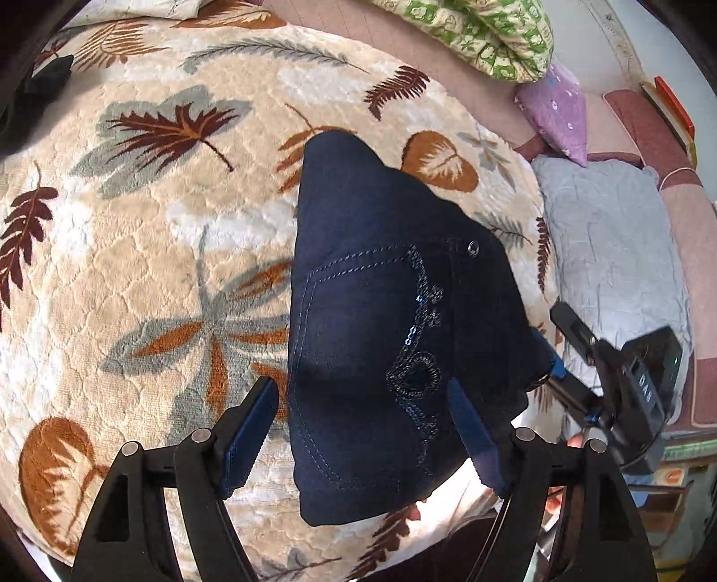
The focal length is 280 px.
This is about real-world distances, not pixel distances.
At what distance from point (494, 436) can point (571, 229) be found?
616mm

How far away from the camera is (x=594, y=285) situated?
0.402 meters

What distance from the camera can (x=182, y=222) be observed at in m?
0.154

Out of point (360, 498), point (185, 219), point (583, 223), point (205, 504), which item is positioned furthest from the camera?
point (583, 223)

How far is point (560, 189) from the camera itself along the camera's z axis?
43.4cm

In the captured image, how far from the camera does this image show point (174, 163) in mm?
152

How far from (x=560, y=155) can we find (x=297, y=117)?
60.1cm

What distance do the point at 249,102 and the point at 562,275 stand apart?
1.975 ft

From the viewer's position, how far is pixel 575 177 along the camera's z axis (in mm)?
459

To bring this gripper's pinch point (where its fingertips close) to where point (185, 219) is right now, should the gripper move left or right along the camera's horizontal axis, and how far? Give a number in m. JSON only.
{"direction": "left", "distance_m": 0.120}

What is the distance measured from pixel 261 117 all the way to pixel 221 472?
262mm

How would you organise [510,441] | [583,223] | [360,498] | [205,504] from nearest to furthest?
1. [205,504]
2. [510,441]
3. [360,498]
4. [583,223]

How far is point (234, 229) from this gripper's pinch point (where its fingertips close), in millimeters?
131

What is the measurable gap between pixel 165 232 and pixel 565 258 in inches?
25.63

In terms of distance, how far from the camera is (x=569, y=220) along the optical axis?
1.499ft

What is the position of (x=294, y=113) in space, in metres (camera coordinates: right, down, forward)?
(-0.066, -0.189, 0.222)

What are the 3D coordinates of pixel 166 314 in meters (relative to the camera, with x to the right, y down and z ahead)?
(-0.121, 0.006, 0.142)

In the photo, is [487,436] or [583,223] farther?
[583,223]

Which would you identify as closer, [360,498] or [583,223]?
[360,498]

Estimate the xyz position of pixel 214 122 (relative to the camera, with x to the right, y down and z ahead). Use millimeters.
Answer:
(-123, -153, 171)

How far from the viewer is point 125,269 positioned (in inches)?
5.08

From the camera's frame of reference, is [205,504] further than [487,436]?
No

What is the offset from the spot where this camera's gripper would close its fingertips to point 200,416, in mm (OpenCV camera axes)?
(-100, 35, 11)

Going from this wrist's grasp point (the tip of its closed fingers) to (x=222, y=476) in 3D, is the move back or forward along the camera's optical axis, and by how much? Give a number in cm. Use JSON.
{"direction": "back", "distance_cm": 7.3}

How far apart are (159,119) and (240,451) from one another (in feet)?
0.797

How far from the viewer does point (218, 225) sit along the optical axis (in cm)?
16.8

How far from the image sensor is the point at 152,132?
0.456 ft
